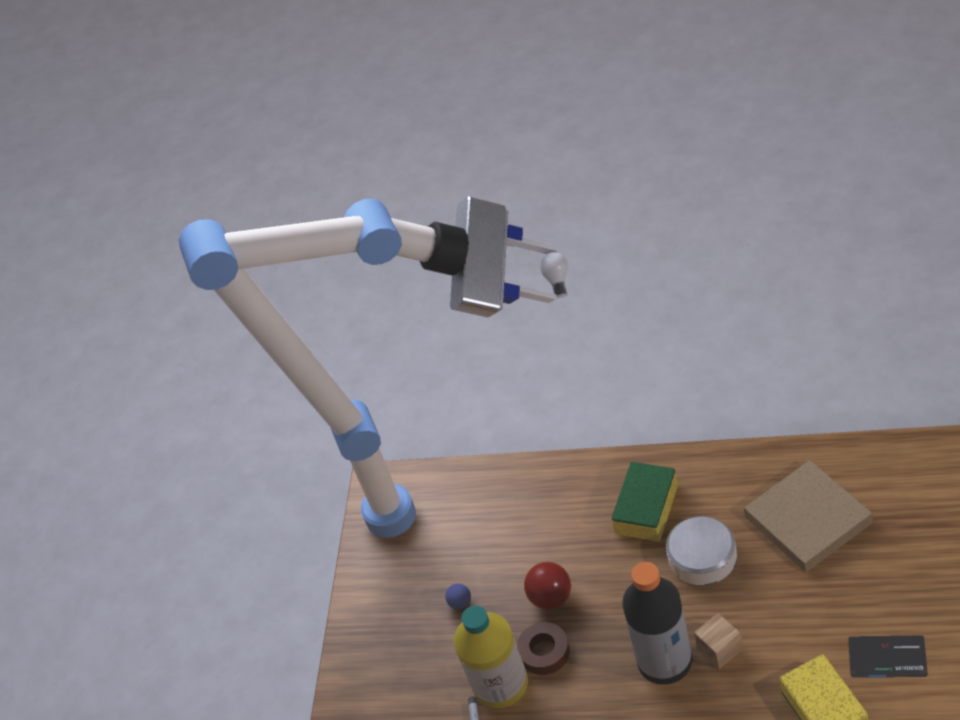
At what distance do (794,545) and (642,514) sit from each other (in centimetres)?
19.2

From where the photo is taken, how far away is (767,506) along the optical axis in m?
1.909

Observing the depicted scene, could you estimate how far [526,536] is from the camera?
6.500 ft

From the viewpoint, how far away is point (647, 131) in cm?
378.1

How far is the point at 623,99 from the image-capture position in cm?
388.1

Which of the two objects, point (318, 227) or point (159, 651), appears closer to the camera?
point (318, 227)

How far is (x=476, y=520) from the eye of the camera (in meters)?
2.015

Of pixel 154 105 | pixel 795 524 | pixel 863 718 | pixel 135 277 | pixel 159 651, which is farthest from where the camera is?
pixel 154 105

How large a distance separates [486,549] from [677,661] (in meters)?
0.323

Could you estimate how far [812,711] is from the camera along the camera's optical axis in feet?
5.580

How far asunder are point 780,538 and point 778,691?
0.199m

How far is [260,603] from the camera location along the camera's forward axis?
121.16 inches

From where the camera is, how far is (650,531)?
75.57 inches

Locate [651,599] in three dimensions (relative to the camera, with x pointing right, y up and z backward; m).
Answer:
(0.191, -0.266, -1.692)

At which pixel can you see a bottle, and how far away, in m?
(490, 658), 1.746 m

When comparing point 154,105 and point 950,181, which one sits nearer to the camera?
point 950,181

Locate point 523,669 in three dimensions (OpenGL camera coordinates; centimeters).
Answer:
(5.2, -37.0, -181.9)

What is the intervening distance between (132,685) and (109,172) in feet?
5.352
